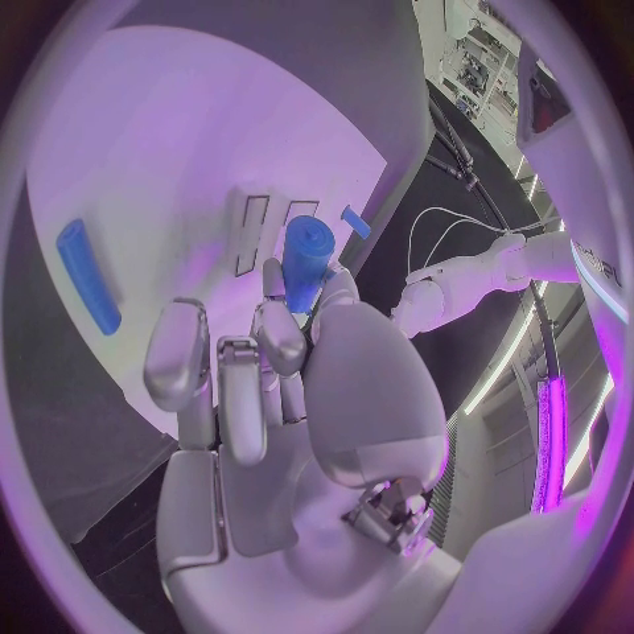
From where the picture was taken, point (225,304) is about 16.0 centimetres away.
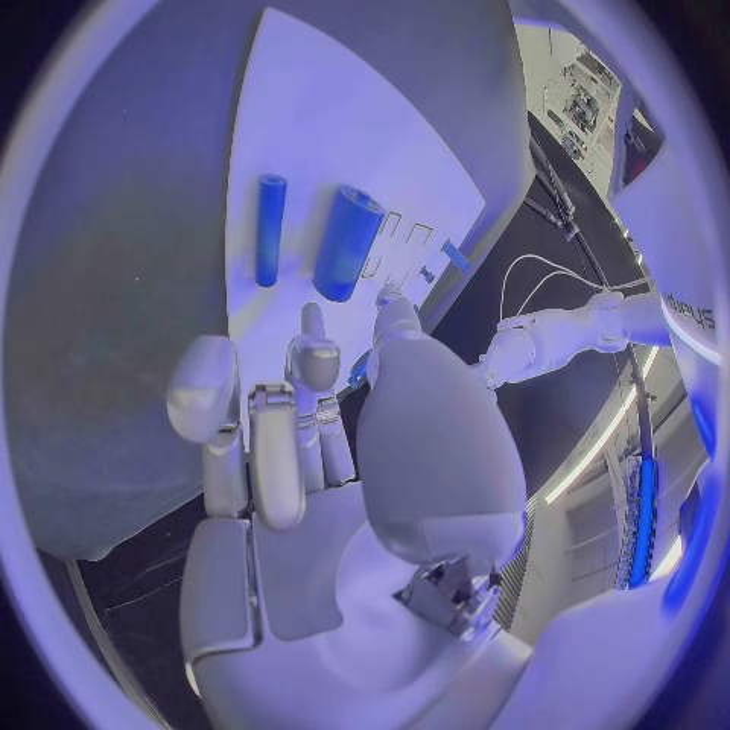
From where the picture was taken, the thin cylinder at (269,228) is about 8.8 centimetres away.
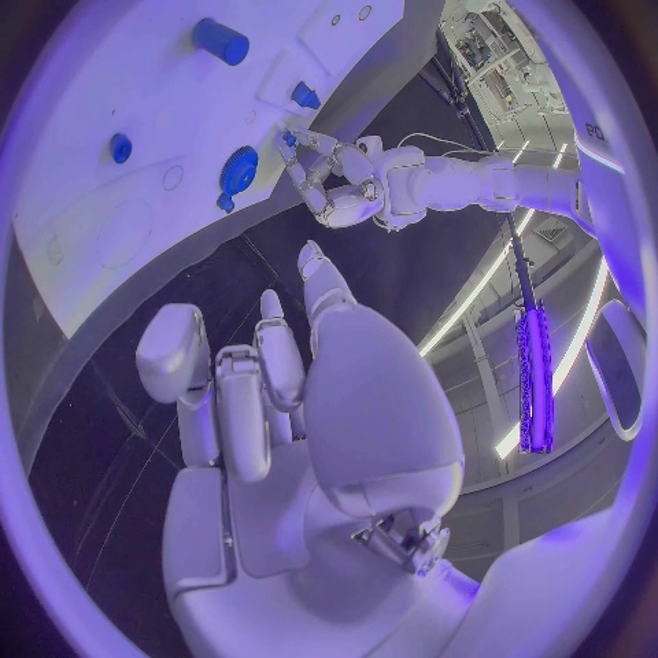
From where the picture was taken, the round blue disc at (236,173) is about 18.8 centimetres away.
